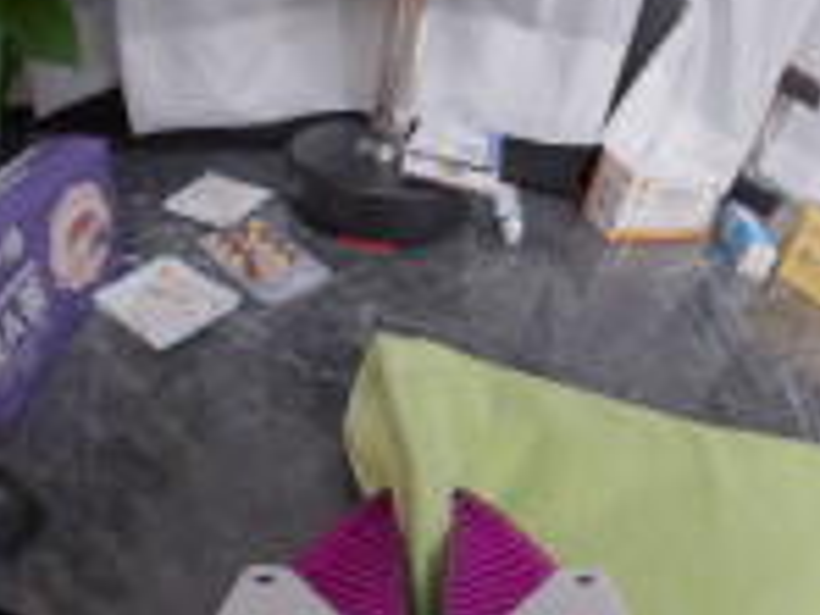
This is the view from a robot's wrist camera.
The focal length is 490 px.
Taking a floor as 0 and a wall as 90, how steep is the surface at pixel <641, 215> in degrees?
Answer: 86
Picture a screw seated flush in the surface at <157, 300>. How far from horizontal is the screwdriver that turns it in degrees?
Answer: 87
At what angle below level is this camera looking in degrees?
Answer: 40
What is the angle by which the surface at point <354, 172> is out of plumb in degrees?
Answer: 85
